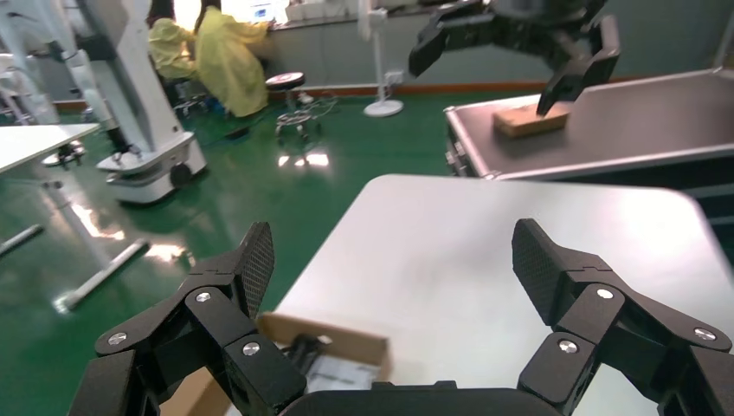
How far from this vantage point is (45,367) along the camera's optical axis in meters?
1.428

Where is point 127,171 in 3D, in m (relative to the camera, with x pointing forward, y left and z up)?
(2.181, 1.402, 0.242)

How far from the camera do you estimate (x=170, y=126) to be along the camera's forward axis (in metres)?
2.464

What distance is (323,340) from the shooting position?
0.462 meters

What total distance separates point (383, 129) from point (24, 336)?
2.421m

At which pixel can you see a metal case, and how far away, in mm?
(606,131), 1395 mm

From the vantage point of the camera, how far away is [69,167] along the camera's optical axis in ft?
9.472

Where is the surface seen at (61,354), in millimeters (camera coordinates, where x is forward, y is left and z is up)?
(1467, 1207, -559)

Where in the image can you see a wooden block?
(529, 122)

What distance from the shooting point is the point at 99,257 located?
5.832ft

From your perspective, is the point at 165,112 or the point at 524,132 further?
the point at 165,112

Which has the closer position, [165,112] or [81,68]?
[81,68]

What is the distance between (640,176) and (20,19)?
9.188 feet

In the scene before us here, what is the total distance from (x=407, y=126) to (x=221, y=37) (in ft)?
5.658

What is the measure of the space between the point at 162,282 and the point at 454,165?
146.8 cm

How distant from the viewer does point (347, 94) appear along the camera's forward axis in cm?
380.1

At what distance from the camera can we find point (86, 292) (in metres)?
1.709

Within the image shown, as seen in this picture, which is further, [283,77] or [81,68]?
[283,77]

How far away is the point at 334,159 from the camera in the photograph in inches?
103.51
